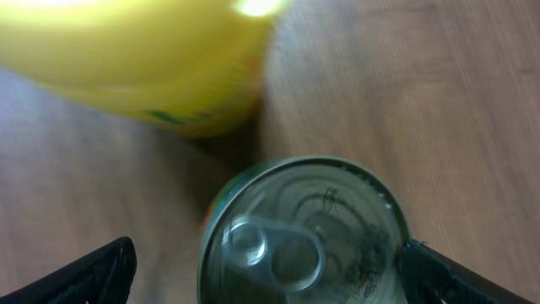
Prompt: Find the real distance, not the image one, between the surface at [144, 218] and the surface at [445, 103]. Spell it out.
Response: six inches

Prompt: Find the real distance, not the image one, between the surface at [60, 234] and the surface at [511, 51]. Spell it out.
Response: nine inches

Prompt: Find the real distance, not the image one, between the surface at [396, 100] and the surface at [278, 277]. Spell it out.
Response: four inches

